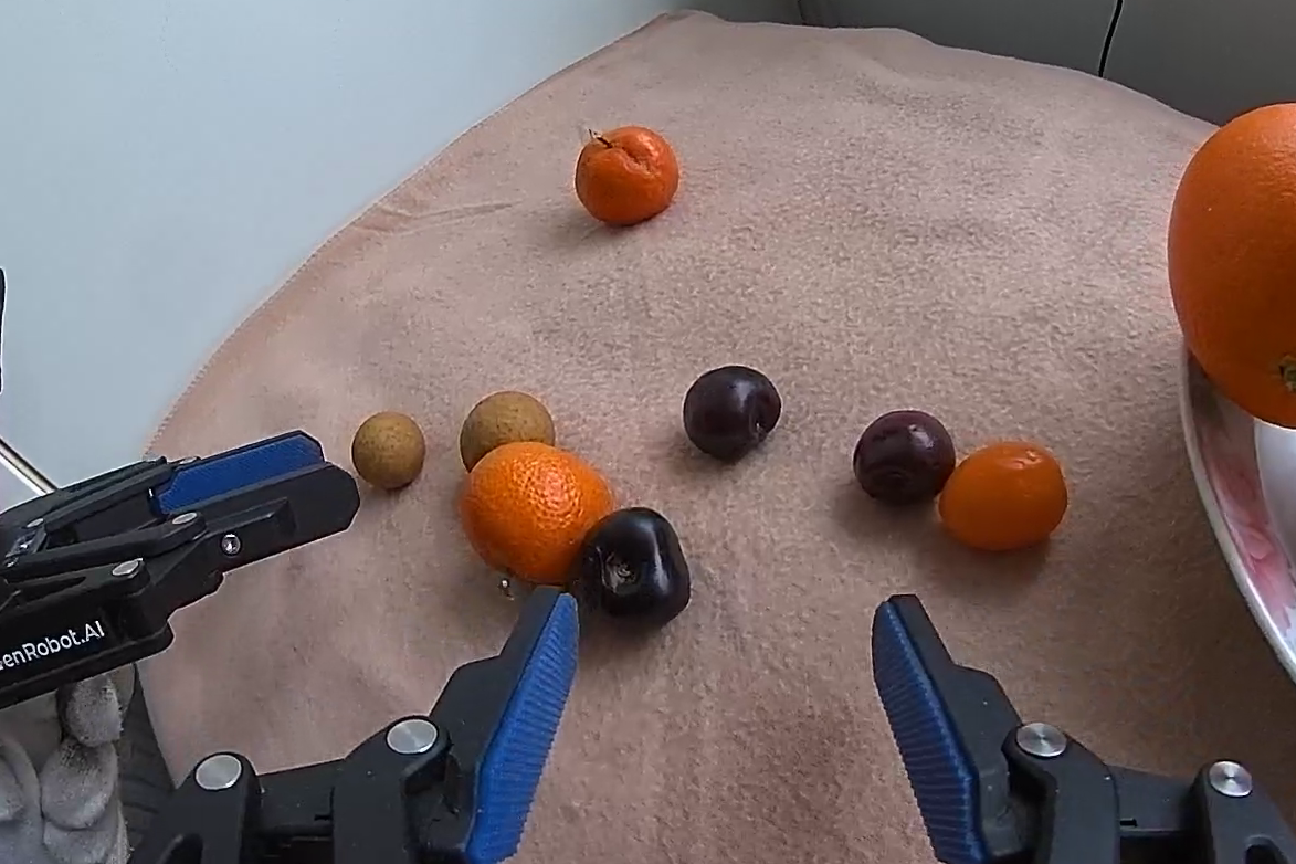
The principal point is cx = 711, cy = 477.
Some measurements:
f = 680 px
Query: Estimate where the dark plum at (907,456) is relative to the camera in 3D, returning x, y, z in mm with axes x right, y down, z forward.
Result: (43, 5, 150)
